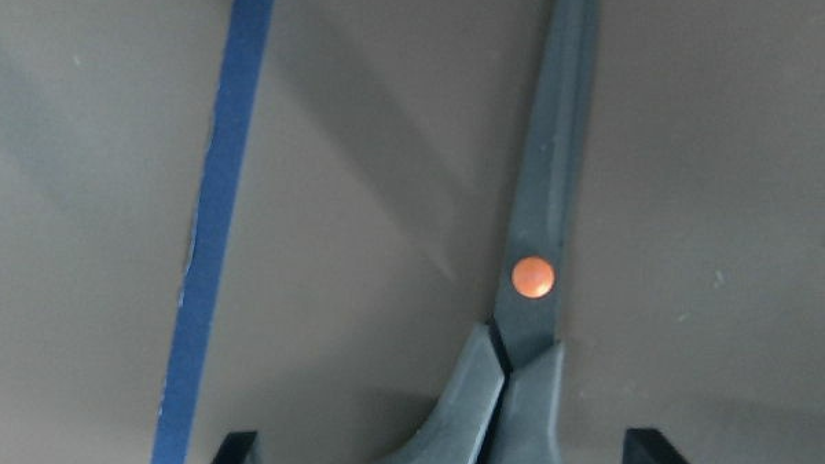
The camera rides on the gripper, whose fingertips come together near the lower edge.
Query: How far back from the lens is the whole scissors at (509, 366)? Round it.
Result: Depth: 6 inches.
Query: Should the jaws be shifted right to match up with the whole scissors at (509, 366)? Answer yes or no.
Result: yes
